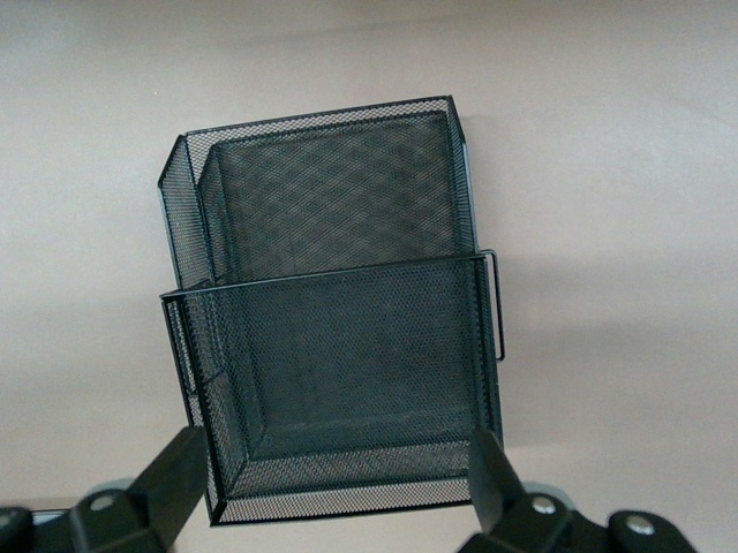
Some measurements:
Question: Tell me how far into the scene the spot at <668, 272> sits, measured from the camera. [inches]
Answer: About 18.3 inches.

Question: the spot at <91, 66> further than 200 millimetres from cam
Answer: Yep.

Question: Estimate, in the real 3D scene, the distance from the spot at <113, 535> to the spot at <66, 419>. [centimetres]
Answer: About 54.0 centimetres.

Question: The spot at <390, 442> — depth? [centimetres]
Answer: About 48.0 centimetres.

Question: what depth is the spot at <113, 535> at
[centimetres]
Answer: About 9.5 centimetres.

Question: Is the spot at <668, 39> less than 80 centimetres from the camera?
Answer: Yep.

